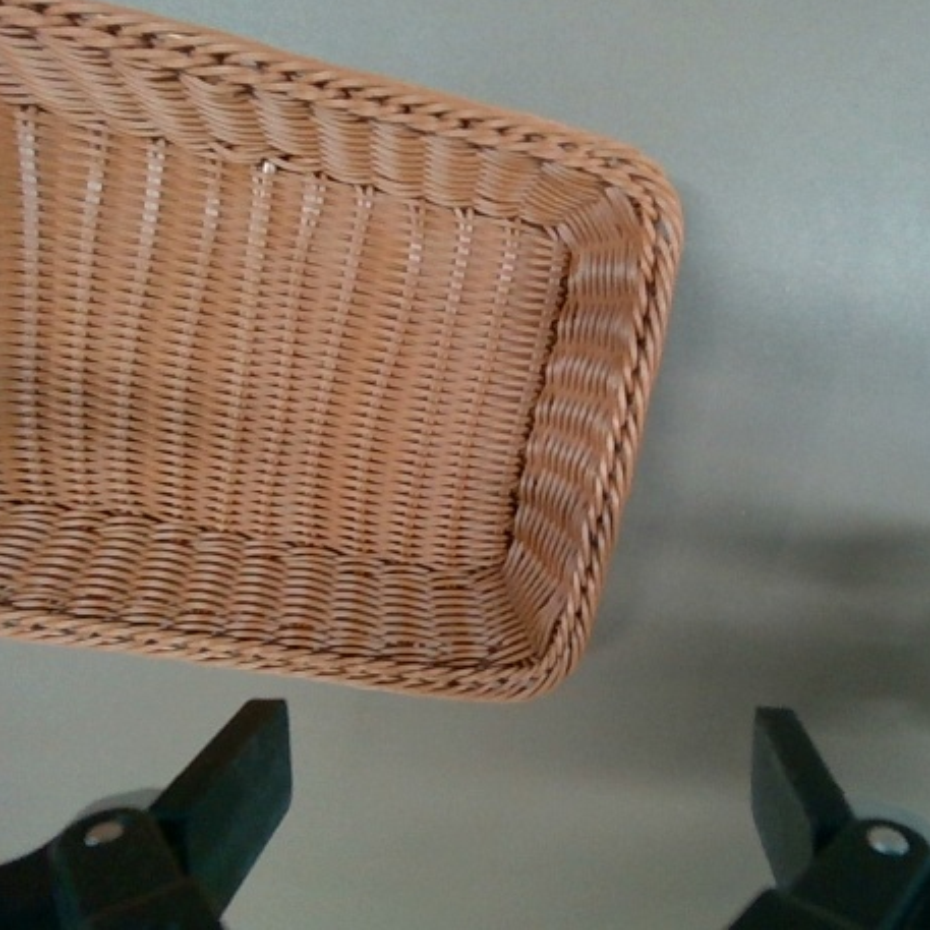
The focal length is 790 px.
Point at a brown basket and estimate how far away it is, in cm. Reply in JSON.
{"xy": [287, 338], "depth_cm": 35.8}
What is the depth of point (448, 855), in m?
0.455
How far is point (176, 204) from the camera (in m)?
0.336
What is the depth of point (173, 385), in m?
0.357
